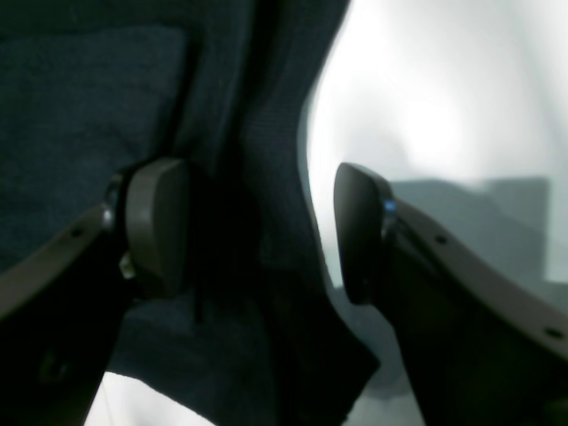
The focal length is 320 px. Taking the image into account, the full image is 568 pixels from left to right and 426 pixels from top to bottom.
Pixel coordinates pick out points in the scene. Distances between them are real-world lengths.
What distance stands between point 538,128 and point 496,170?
0.01 m

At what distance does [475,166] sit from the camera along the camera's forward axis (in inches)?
4.03

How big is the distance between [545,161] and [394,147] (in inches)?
1.58

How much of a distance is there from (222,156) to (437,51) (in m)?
0.07

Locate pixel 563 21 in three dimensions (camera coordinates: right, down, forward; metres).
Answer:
(0.072, -0.050, 0.088)

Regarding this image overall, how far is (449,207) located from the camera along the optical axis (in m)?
0.11

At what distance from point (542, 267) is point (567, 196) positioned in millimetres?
22

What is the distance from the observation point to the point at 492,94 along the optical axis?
0.10 m

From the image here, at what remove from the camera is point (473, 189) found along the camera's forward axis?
0.10 metres

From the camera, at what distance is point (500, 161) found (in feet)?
0.33

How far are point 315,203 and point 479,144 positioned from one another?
0.167 feet

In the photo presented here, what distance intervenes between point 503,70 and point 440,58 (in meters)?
0.02

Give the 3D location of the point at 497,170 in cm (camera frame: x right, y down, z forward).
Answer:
(6.3, -1.3, 10.1)

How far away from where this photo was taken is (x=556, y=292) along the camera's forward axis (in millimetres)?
106

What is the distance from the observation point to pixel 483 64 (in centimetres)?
9.5

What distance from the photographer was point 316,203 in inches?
4.29

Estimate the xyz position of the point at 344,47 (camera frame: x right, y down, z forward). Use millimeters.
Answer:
(19, -52, 105)

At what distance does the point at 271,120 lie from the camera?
0.10 m
